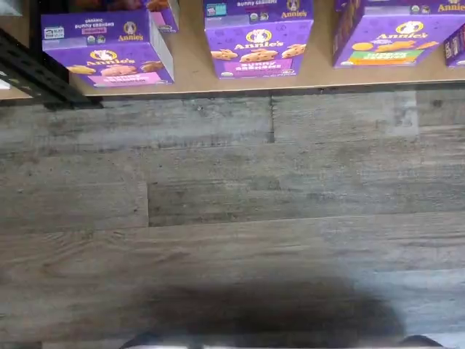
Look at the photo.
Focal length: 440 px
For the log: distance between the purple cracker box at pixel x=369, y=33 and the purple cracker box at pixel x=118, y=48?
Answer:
Just about 13.3 inches.
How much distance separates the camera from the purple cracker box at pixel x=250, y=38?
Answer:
Depth: 23.3 inches.
